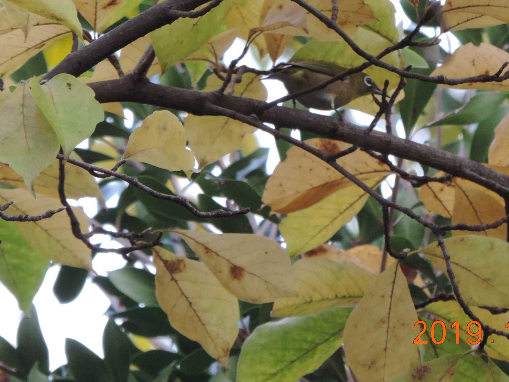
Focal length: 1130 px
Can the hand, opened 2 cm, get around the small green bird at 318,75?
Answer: no
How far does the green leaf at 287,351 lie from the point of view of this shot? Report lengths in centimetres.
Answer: Somewhere near 98.0 cm.
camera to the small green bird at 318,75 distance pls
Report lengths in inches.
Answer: 41.6 in or so.
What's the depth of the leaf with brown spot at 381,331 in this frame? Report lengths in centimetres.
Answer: Estimated at 94.4 cm.
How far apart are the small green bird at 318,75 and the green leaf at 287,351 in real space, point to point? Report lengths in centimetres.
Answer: Roughly 25.0 cm.
